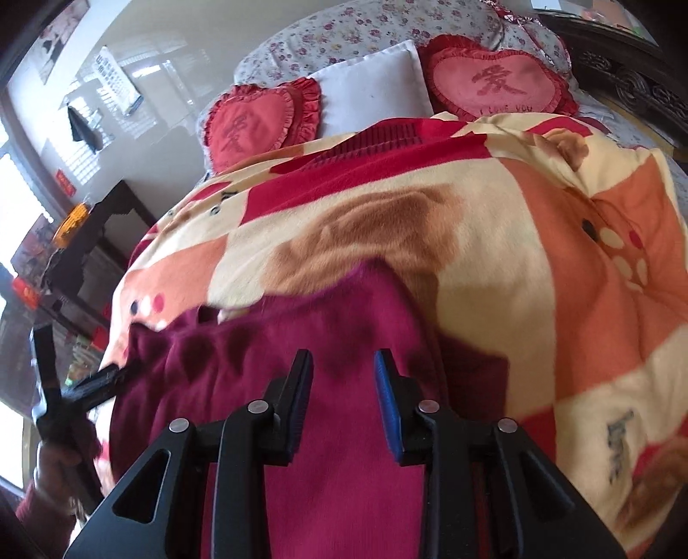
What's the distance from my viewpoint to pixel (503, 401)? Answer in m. 0.119 meters or so.
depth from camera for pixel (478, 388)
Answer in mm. About 126 millimeters from the camera.
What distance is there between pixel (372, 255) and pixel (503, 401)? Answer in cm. It comes to 13.1 centimeters.
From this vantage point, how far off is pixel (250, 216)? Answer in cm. That's 30.7 centimeters.
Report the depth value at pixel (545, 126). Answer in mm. Its depth is about 256 millimeters.
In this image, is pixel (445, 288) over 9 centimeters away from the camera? yes
